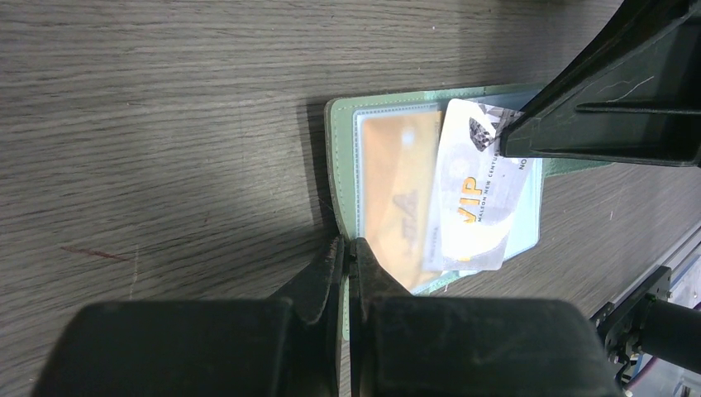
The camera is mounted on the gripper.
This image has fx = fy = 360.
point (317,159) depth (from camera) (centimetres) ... 14.1
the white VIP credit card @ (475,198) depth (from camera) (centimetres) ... 17.9
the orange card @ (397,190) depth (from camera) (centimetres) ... 15.6
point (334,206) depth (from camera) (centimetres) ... 14.4
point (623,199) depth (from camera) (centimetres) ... 34.5
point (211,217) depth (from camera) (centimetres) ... 12.1
